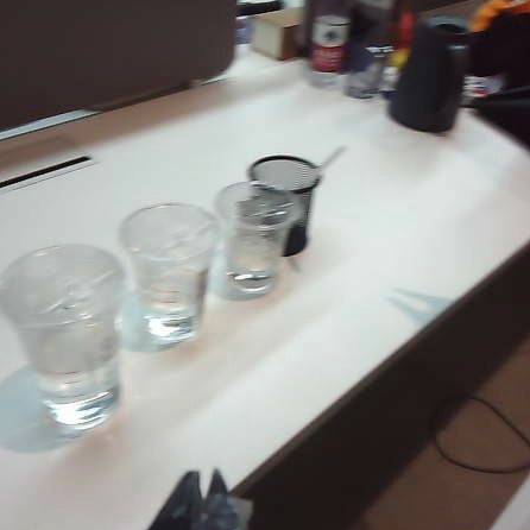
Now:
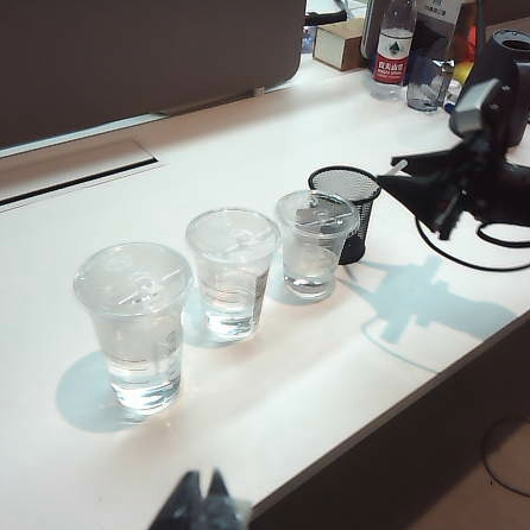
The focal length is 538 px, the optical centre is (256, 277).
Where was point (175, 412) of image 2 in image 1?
[116, 423]
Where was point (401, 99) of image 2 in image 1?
[338, 86]
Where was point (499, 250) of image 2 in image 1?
[439, 234]
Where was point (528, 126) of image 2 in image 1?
[460, 109]
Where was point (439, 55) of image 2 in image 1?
[375, 41]
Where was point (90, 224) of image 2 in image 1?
[18, 226]
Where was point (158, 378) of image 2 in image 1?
[95, 389]
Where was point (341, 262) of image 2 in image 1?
[284, 253]
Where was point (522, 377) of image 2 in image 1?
[467, 355]
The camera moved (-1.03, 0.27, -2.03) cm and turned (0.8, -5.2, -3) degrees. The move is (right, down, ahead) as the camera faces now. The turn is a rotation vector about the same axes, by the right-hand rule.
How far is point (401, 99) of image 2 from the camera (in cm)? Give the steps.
In image 1: (338, 86)
Lens distortion: small
Without the rotation = (338, 86) rotated by (-0.8, 5.2, 3) degrees = (398, 97)
Parallax in x = 398 − 401 = -3 px, too small to triangulate
Estimated depth ≈ 115.6 cm
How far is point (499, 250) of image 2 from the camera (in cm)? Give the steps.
In image 1: (439, 234)
Lens distortion: small
Without the rotation = (439, 234) rotated by (-0.8, 5.2, 3) degrees = (497, 251)
Parallax in x = 497 − 499 = -2 px, too small to triangulate
Estimated depth ≈ 75.7 cm
